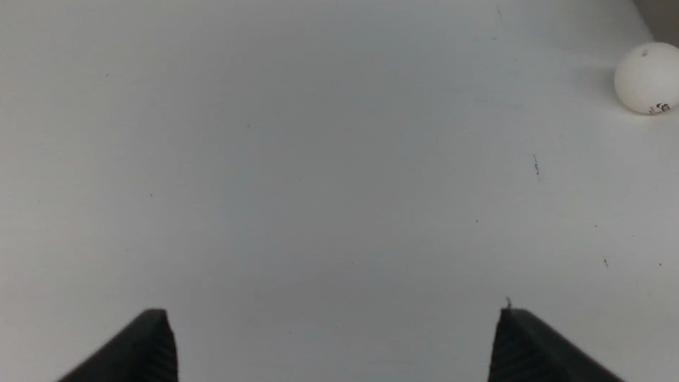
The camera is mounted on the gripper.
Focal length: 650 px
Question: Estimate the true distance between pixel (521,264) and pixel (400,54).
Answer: 194 millimetres.

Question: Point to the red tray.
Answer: I'd need a view that shows the red tray, and this one doesn't.

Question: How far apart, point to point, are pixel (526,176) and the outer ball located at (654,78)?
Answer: 91 millimetres.

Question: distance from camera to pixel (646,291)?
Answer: 291 millimetres.

